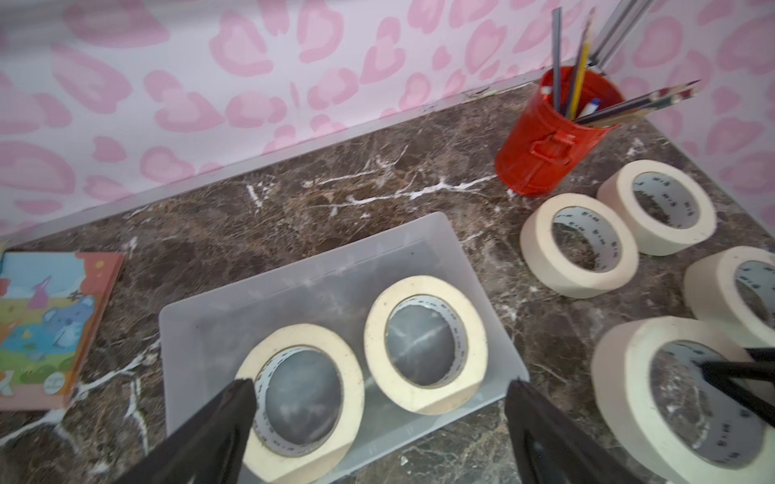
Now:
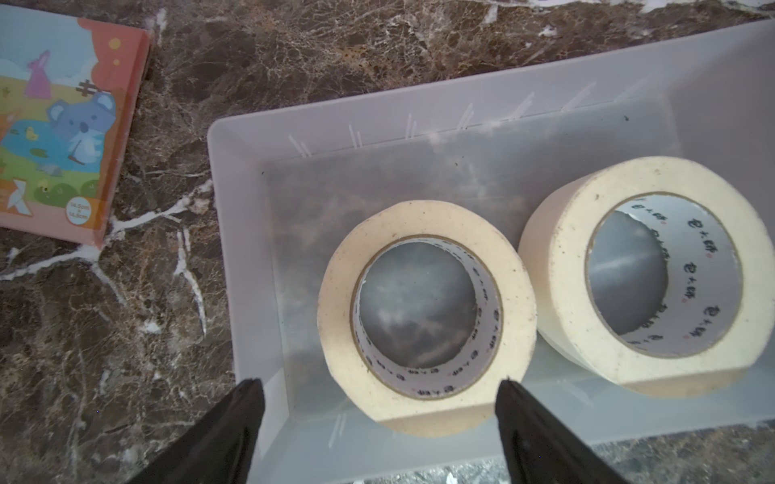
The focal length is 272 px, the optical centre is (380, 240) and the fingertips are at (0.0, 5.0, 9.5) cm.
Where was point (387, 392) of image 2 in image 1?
[275, 458]
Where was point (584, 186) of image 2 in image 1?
[378, 299]
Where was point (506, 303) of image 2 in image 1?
[344, 377]
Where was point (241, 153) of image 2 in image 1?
[181, 319]
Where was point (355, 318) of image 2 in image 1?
[257, 414]
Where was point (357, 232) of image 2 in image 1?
[252, 354]
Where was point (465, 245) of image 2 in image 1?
[317, 347]
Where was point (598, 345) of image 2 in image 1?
[399, 389]
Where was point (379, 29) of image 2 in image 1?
[271, 228]
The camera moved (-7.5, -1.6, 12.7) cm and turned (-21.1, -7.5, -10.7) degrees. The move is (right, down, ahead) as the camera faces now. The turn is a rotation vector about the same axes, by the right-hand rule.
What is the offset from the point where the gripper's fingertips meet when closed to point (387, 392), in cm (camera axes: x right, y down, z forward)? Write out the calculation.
Match in image 1: (275, 458)
Lens distortion: small, but non-square pixels can throw off triangulation
Estimated depth: about 13.6 cm
Right of the camera: about 0.3 cm
Down from the camera: about 7.2 cm
Offset = (right, down, depth) - fingertips = (0.3, 7.2, 13.6) - (0.0, 5.0, 9.5) = (0.3, 2.2, 4.1) cm
Between the fingers? no
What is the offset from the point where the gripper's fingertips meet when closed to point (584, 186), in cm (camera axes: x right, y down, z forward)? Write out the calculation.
Match in image 1: (378, 299)
Lens distortion: small
Corrected for the turn = (378, 299) rotated by (21.1, 7.5, 10.7) degrees = (412, 200)
Shift in x = 412 - 584 = -172 px
Pixels from centre = 412 - 380 = 32 px
Depth = (focal length * move right - pixels from centre * move ahead) / shift = (272 * (-7.5) - 32 * 12.7) / (-172) = (-2040 - 406.4) / (-172) = -2446.4 / (-172) = 14.2 cm
Right of the camera = (x - centre x) * depth / focal length = (584 - 380) * 14.2 / 272 = 10.6 cm
Down from the camera = (y - centre y) * depth / focal length = (186 - 240) * 14.2 / 272 = -2.8 cm
Offset = (right, down, depth) - fingertips = (10.6, -2.8, 14.2) - (0.0, 5.0, 9.5) = (10.6, -7.8, 4.7) cm
Between the fingers? no
